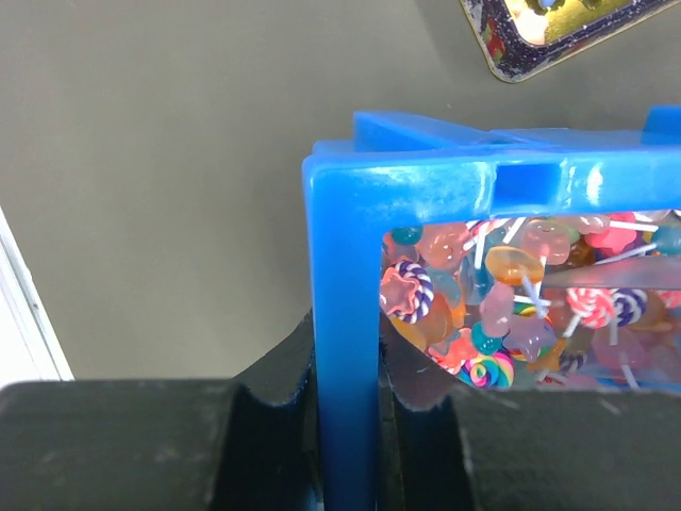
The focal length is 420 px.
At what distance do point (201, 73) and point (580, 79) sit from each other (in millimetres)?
233

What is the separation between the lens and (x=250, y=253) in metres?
0.280

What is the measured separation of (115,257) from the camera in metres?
0.295

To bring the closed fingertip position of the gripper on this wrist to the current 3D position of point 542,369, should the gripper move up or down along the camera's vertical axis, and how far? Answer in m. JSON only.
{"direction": "down", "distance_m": 0.041}

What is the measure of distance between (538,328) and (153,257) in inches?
9.87

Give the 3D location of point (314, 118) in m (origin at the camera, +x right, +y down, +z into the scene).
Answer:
(-0.020, -0.087, 0.263)

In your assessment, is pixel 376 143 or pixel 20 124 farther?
pixel 20 124

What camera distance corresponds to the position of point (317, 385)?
8.4cm

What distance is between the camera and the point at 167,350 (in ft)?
0.980

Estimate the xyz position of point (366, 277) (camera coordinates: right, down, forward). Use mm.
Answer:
(4, 4, 80)

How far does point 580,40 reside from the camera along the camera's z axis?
202 mm

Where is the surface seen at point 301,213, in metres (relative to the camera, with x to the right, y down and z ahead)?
(-0.029, -0.028, 0.272)

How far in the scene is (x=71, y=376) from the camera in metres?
0.311

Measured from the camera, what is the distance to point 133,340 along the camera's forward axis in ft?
0.990

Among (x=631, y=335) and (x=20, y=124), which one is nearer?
(x=631, y=335)

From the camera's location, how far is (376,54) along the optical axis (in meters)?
0.252

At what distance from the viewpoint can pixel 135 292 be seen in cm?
29.6

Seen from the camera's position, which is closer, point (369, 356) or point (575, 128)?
point (369, 356)

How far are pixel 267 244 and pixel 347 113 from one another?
3.89 inches

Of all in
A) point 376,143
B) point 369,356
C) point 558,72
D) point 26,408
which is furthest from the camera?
point 558,72

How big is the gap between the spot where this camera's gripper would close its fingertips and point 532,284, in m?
0.113

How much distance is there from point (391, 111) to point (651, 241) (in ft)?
0.519

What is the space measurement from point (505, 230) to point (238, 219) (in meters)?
0.168

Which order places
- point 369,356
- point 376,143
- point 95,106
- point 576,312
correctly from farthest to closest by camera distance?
point 95,106 > point 576,312 > point 376,143 > point 369,356

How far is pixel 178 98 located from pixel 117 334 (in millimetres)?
174

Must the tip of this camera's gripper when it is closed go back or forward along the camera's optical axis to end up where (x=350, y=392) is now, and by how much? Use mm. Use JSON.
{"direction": "back", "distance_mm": 62}

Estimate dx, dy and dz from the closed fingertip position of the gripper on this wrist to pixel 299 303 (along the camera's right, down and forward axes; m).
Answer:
(-0.032, 0.013, 0.131)
